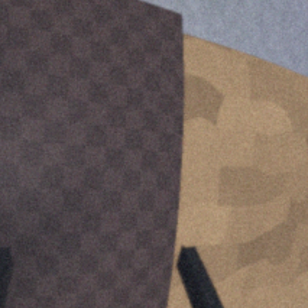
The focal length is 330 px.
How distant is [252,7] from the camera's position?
5.124 ft

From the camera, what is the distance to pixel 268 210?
0.285 metres

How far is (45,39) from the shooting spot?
6.49 inches

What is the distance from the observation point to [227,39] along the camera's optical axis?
1.425 m

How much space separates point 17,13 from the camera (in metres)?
0.155

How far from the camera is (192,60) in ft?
0.755

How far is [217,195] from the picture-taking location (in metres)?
0.244

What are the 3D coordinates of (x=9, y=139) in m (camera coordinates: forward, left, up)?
(0.154, 0.073, 0.007)

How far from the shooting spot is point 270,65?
0.290 metres

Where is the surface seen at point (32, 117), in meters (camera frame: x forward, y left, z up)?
(0.161, 0.063, 0.019)

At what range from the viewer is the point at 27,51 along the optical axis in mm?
159
